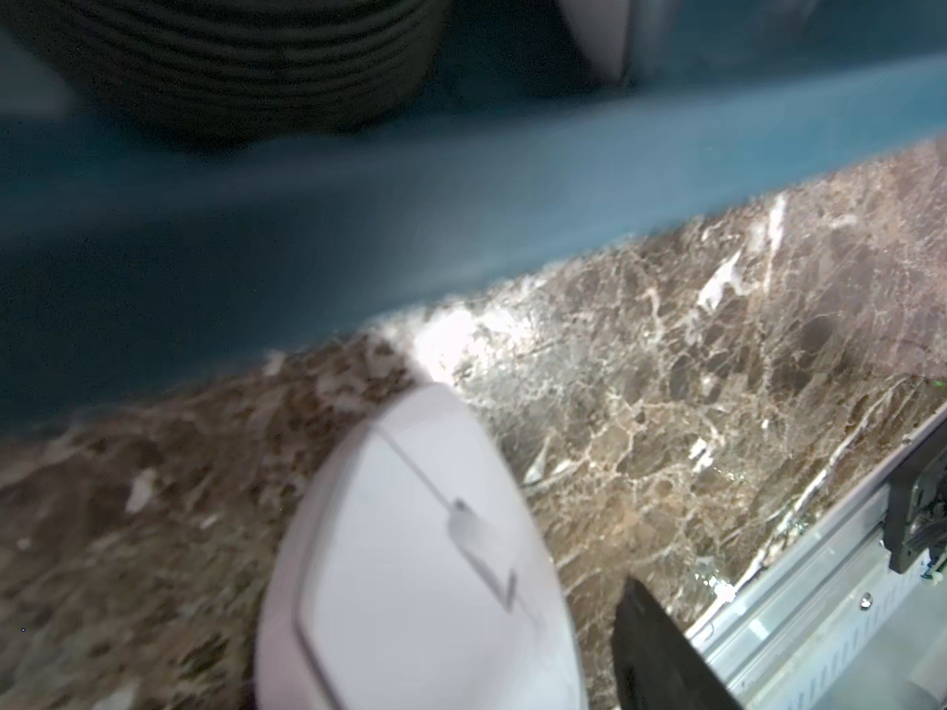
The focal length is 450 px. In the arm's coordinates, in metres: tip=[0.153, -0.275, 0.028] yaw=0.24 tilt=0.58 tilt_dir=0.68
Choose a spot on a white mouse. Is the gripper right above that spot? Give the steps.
White mouse: at (360, 674)
Spot straight below the gripper: (458, 558)
Gap right in the image ~ -0.030 m
Gap up in the image ~ 0.009 m (as if seen from straight overhead; perspective puts the point's pixel below the landing spot)
Image right, in the arm's axes = (cos(yaw), sin(yaw)) = (cos(0.24), sin(0.24)) = (0.971, 0.238)
Image up, in the arm's axes = (-sin(yaw), cos(yaw)) = (-0.238, 0.971)
Move = gap right * image right + gap up * image up = -0.030 * (0.971, 0.238) + 0.009 * (-0.238, 0.971) = (-0.031, 0.002) m
Target = tip + move = (0.153, -0.275) + (-0.031, 0.002) = (0.122, -0.273) m
Distance to move = sqrt((-0.031)**2 + 0.002**2) = 0.031 m
Lined up (within 0.02 m)? 0.031 >= 0.02, so no
